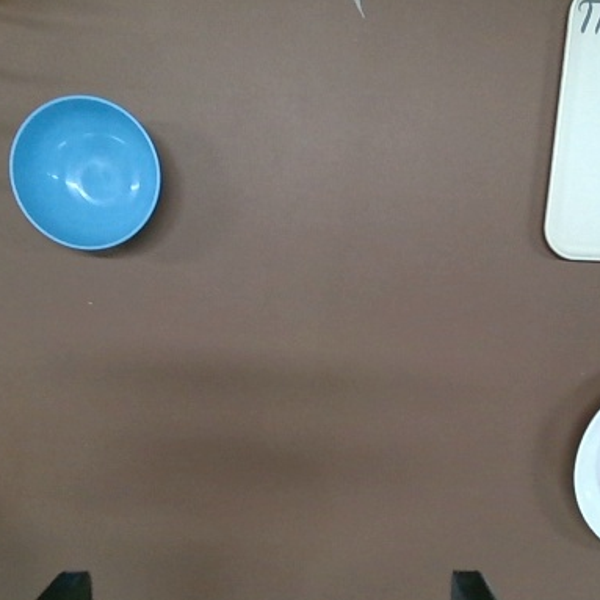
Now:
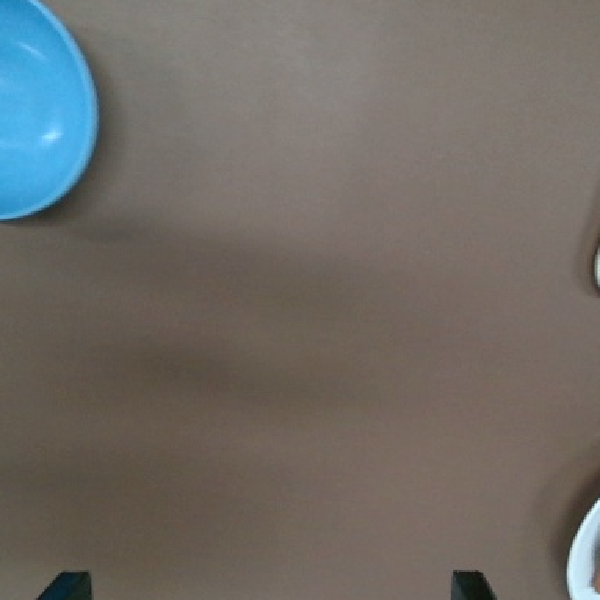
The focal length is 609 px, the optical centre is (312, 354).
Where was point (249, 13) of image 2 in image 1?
[255, 93]
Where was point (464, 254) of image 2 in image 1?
[436, 238]
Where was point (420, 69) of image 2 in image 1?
[379, 110]
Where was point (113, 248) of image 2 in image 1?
[180, 264]
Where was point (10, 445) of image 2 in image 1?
[120, 418]
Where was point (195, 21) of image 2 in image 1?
[220, 104]
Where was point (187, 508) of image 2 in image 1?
[251, 460]
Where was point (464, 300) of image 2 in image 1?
[443, 273]
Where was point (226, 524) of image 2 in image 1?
[283, 472]
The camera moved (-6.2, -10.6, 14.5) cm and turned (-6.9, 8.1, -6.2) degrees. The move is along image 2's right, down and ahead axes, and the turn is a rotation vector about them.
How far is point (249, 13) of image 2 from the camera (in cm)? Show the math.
Match in image 1: (255, 93)
Lens distortion: small
Without the rotation = (255, 93) rotated by (6.9, -8.1, 6.2) degrees = (195, -16)
Disparity in x = 195 - 249 = -54 px
Pixels from centre = 195 - 312 = -117 px
Depth = (focal length * move right - pixels from centre * move ahead) / disparity = (609 * (-6.2) - (-117) * 14.5) / (-54) = (-3775.8 - (-1696.5)) / (-54) = -2079.3 / (-54) = 38.5 cm
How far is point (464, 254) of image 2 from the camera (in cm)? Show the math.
Match in image 1: (436, 238)
Lens distortion: small
Without the rotation = (436, 238) rotated by (6.9, -8.1, 6.2) degrees = (366, 173)
Disparity in x = 366 - 464 = -98 px
Pixels from centre = 366 - 312 = 54 px
Depth = (focal length * move right - pixels from centre * move ahead) / disparity = (609 * (-6.2) - 54 * 14.5) / (-98) = (-3775.8 - 783) / (-98) = -4558.8 / (-98) = 46.5 cm
